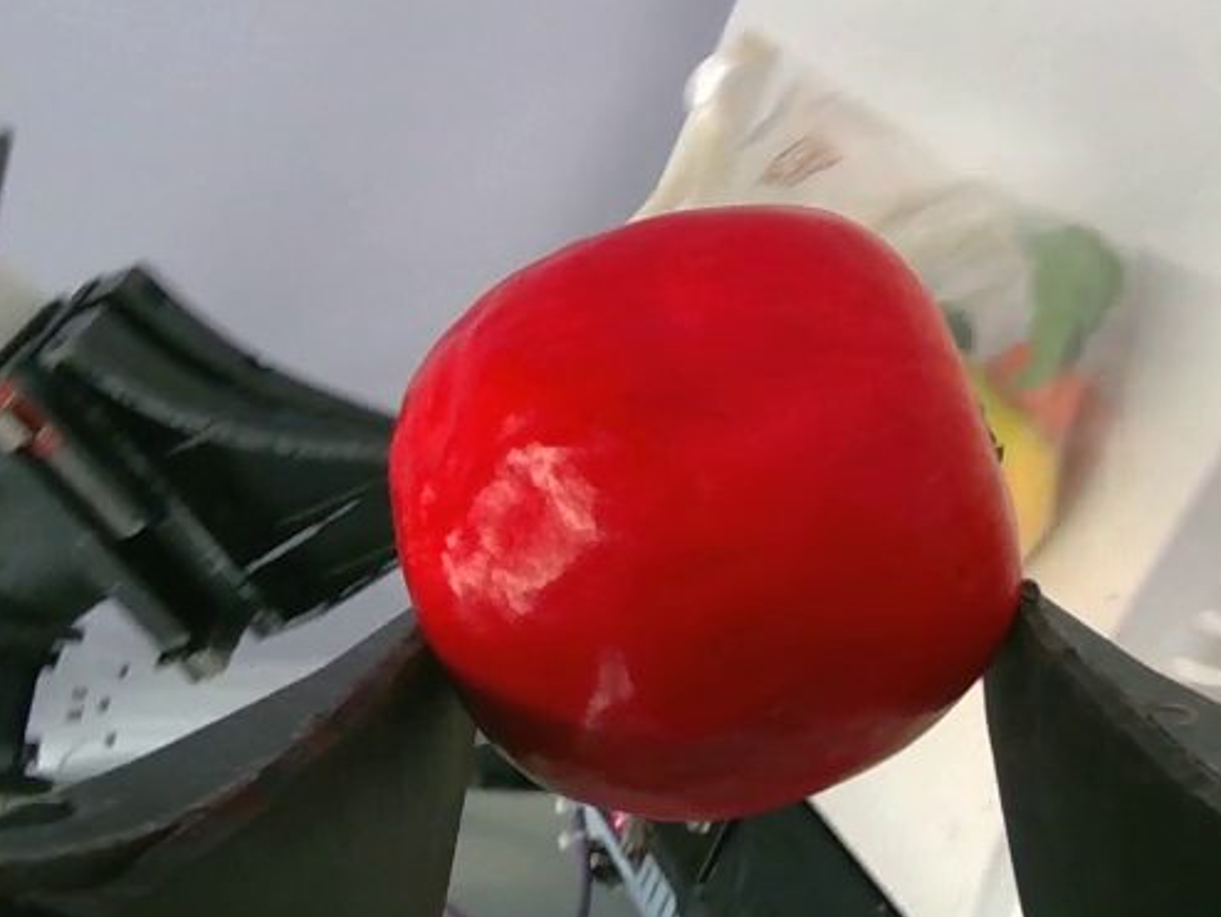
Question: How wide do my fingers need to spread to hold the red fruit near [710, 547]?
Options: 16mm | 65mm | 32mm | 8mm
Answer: 65mm

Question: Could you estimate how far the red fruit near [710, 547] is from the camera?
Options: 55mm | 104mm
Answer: 104mm

